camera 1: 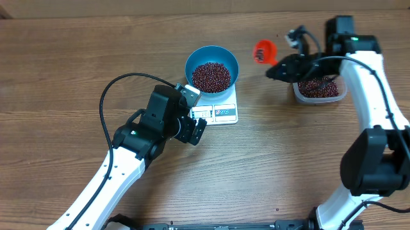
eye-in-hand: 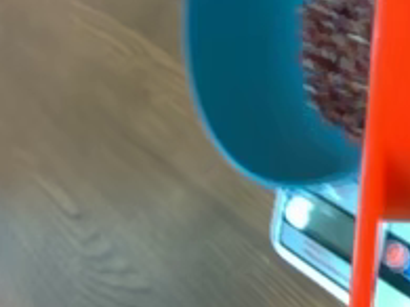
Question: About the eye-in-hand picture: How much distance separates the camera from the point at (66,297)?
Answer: About 0.625 m.

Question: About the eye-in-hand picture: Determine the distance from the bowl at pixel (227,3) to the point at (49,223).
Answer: approx 0.410 m

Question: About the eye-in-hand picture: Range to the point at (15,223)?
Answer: 0.738 m.

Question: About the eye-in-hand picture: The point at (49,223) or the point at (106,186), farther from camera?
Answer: The point at (49,223) is further away.

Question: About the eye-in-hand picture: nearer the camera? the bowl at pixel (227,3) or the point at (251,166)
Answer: The point at (251,166), by the look of it.

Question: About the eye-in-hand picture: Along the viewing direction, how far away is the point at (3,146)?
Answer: Close to 0.789 m.

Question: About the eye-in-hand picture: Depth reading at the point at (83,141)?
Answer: It's about 0.629 m away.

